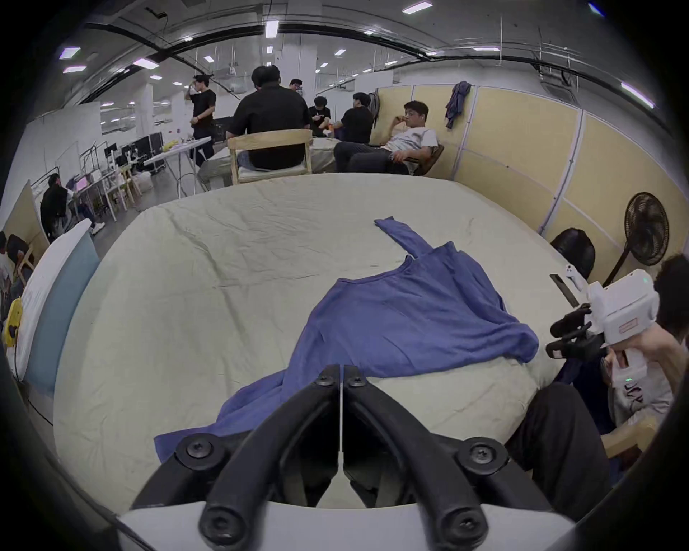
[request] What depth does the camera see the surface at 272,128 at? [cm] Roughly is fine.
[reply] ~98 centimetres
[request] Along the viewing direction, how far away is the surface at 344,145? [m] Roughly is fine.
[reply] ~1.51 metres
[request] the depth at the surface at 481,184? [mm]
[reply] ~1344 millimetres
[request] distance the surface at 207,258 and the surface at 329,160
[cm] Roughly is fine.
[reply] ~175 centimetres
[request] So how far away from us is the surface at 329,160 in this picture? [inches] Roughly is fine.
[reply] ~70 inches
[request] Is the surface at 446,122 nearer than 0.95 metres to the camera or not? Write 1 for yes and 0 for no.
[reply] 0
